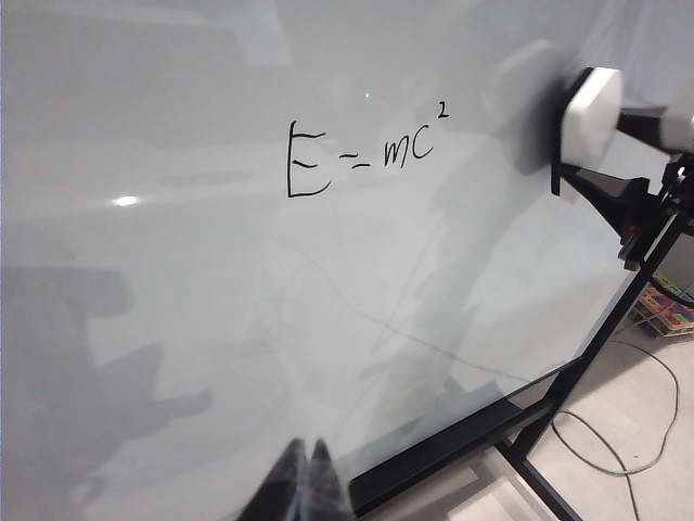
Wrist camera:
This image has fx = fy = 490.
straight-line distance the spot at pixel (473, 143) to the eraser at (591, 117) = 11 cm
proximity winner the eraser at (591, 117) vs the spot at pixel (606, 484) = the eraser at (591, 117)
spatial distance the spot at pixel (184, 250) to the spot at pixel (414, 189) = 18 cm
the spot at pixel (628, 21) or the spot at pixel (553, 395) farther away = the spot at pixel (553, 395)
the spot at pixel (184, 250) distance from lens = 30 cm
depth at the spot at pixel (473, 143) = 39 cm
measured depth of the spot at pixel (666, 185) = 39 cm
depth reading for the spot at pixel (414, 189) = 38 cm
